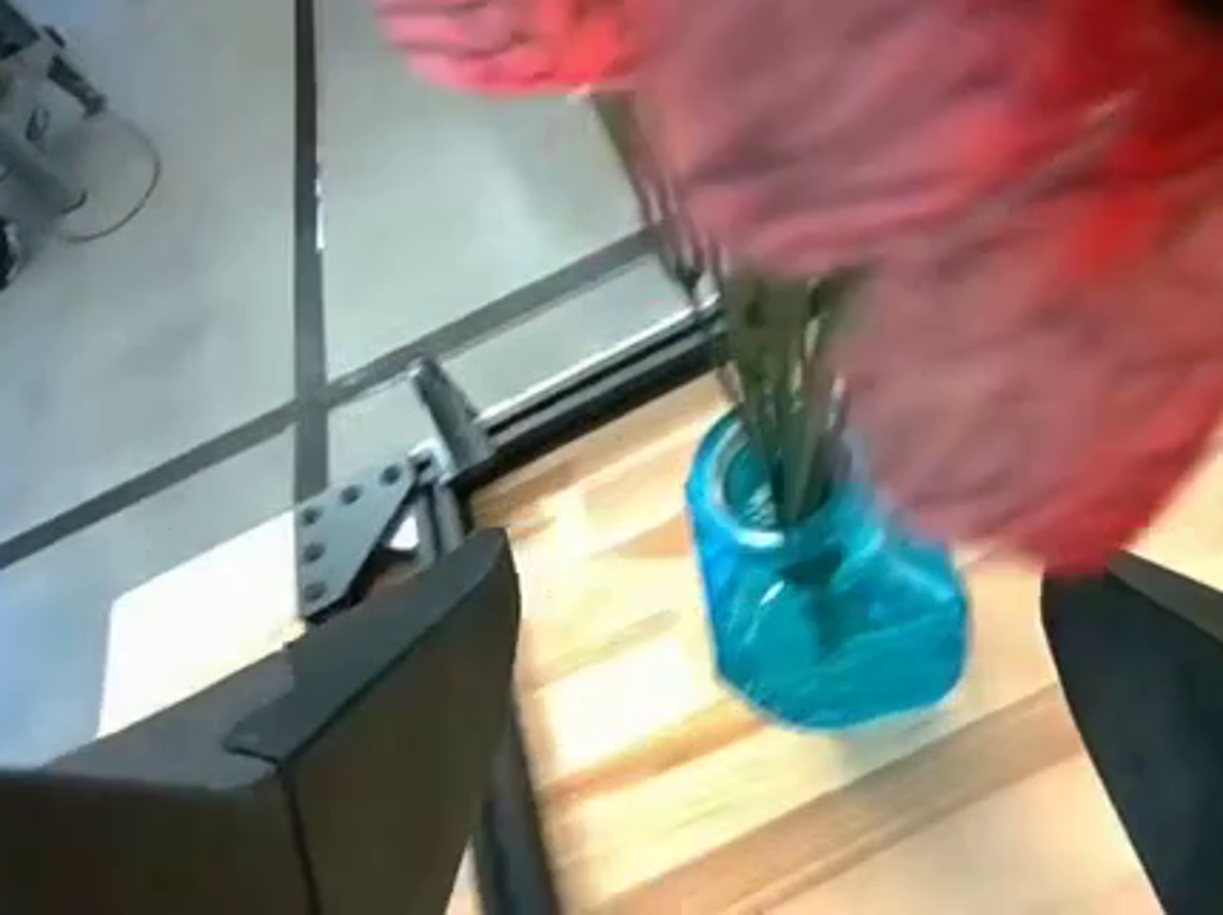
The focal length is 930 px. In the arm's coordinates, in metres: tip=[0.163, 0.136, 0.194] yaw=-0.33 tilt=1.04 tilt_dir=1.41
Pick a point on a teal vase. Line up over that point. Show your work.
Teal vase: at (836, 591)
Going straight down, the gripper lands at: (926, 903)
Gap right in the image ≈ -0.007 m
Gap up in the image ≈ 0.054 m
Image right, in the arm's axes = (cos(yaw), sin(yaw)) = (cos(-0.33), sin(-0.33)) = (0.946, -0.324)
Image up, in the arm's axes = (-sin(yaw), cos(yaw)) = (0.324, 0.946)
Move = gap right * image right + gap up * image up = -0.007 * (0.946, -0.324) + 0.054 * (0.324, 0.946) = (0.011, 0.053) m
Target = tip + move = (0.163, 0.136) + (0.011, 0.053) = (0.174, 0.189) m
Length of the move = sqrt(0.011^2 + 0.053^2) = 0.054 m
Lined up before the move (within 0.02 m)? 0.054 >= 0.02, so no
